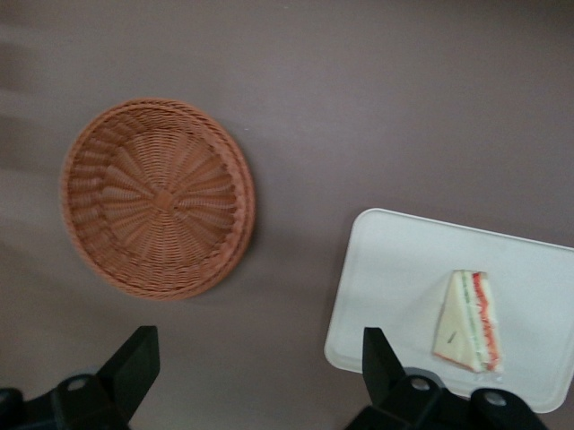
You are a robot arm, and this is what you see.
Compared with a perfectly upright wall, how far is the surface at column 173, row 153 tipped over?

87 degrees

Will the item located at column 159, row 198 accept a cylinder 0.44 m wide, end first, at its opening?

No

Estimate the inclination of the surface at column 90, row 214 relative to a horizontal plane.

53 degrees

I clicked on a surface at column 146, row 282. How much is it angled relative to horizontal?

51 degrees

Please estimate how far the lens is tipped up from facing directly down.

9 degrees

